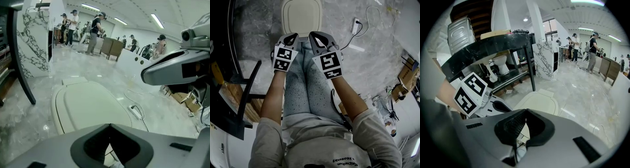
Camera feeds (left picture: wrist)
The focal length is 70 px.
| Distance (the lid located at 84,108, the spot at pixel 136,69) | 1.84 metres. |
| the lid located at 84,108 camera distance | 0.18 metres. |
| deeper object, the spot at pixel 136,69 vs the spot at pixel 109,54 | The spot at pixel 109,54. |
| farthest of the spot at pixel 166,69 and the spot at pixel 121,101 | The spot at pixel 121,101. |
